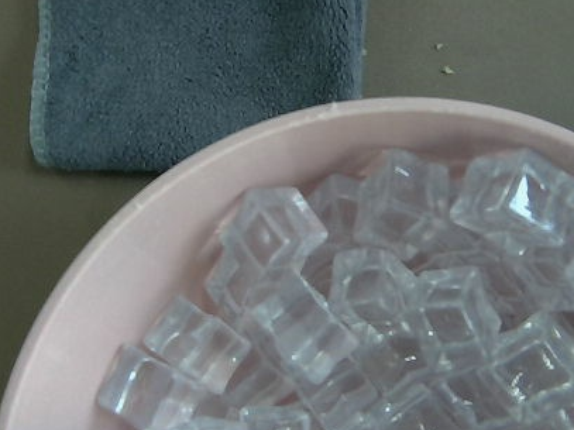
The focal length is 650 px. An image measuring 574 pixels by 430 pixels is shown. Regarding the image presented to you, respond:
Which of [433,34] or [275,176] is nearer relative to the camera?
[275,176]

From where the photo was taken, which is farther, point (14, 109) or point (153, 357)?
point (14, 109)

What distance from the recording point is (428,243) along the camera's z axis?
0.623 feet

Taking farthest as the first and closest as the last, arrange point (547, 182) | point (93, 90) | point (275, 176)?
point (93, 90), point (275, 176), point (547, 182)

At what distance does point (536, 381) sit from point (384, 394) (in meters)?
0.04

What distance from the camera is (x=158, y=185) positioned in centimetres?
16.6

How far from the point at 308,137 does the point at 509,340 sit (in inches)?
3.33

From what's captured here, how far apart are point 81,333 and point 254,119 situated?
108mm

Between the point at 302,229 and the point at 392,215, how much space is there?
2.7cm

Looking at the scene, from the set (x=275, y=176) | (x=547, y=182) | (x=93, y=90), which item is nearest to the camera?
(x=547, y=182)

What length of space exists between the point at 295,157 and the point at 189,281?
0.183ft

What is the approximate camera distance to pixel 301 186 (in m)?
0.20

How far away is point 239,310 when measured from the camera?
206 mm

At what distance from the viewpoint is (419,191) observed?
186mm

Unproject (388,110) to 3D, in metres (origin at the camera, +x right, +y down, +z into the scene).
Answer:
(0.027, -0.028, 0.174)

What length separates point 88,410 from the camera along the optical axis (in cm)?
19.5

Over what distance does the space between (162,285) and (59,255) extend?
0.07m

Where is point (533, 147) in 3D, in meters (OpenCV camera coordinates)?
(0.065, -0.018, 0.172)

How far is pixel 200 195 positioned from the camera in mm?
181

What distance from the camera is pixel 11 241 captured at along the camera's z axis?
253 millimetres

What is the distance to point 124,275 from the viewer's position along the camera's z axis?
0.587 ft

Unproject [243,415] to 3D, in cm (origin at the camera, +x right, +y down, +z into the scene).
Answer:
(-1.4, 6.3, 20.5)
